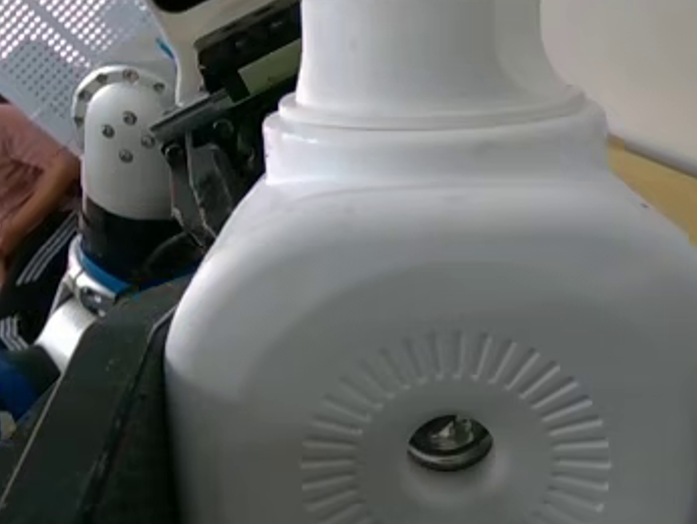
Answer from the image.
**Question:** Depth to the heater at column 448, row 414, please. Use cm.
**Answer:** 7.7

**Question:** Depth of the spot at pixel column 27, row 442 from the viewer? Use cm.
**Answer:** 6.7

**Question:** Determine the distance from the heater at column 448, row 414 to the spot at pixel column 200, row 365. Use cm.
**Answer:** 2.4

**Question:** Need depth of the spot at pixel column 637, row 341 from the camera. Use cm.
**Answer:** 7.2

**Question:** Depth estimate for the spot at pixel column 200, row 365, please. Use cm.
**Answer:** 7.4

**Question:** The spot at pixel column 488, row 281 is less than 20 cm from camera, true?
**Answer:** Yep

